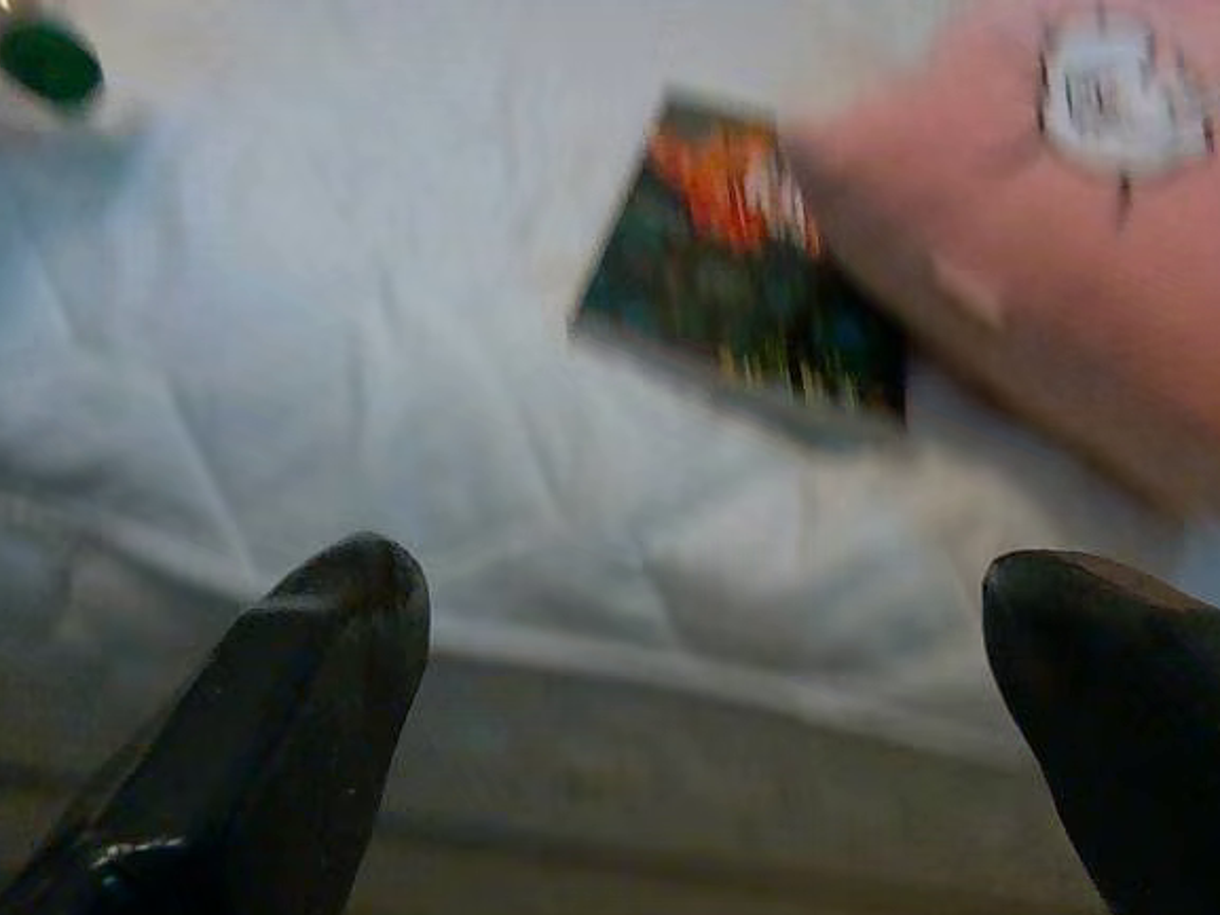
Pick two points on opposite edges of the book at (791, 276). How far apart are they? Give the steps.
Actual size ≈ 12.8 cm
Edge pixels: (621, 206), (895, 320)
Size in the image = √((895 − 621)² + (320 − 206)²) = 297 px
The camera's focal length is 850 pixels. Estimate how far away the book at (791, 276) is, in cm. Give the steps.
Distance = focal length × actual size ÷ size in the image = 850 × 12.8 ÷ 297 = 36.6 cm
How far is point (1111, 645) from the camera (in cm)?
7.8
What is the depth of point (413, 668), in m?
0.100
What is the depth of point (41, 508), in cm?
32.3
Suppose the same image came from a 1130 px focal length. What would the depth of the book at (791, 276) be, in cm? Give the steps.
Distance = focal length × actual size ÷ size in the image = 1130 × 12.8 ÷ 297 = 48.7 cm
